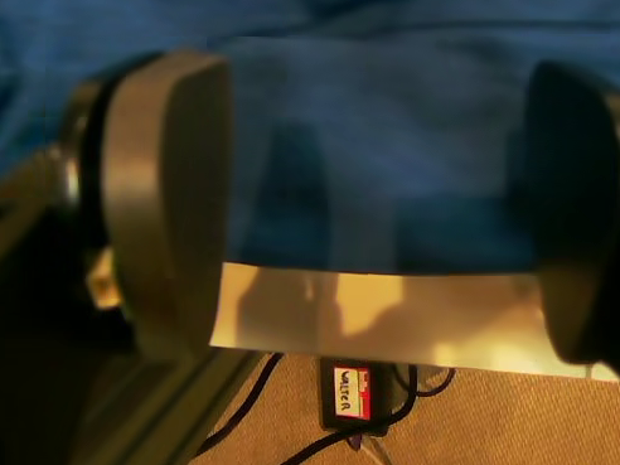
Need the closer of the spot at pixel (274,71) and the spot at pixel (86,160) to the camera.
The spot at pixel (86,160)
